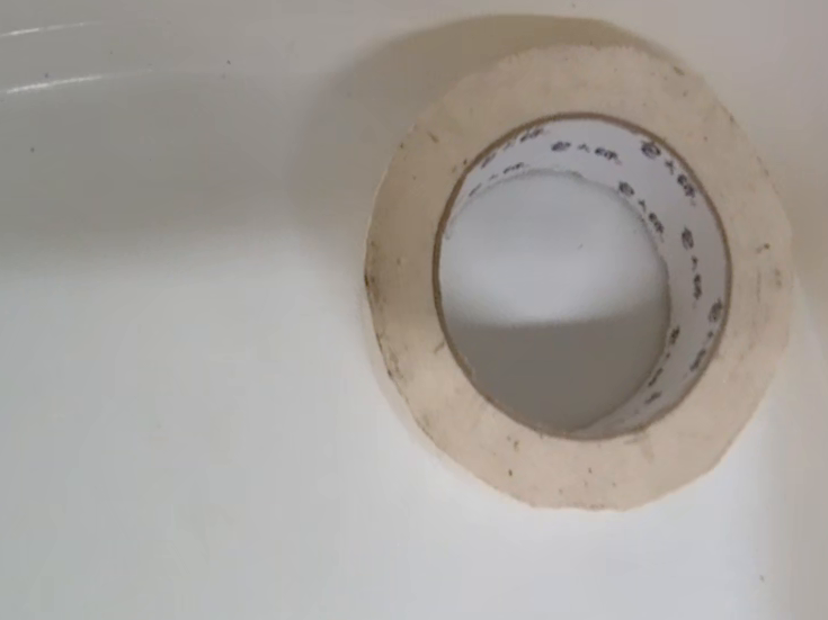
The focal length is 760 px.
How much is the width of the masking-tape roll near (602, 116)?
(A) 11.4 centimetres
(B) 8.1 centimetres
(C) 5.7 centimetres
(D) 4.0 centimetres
A
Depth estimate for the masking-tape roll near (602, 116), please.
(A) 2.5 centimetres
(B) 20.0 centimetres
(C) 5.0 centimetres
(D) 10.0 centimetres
B
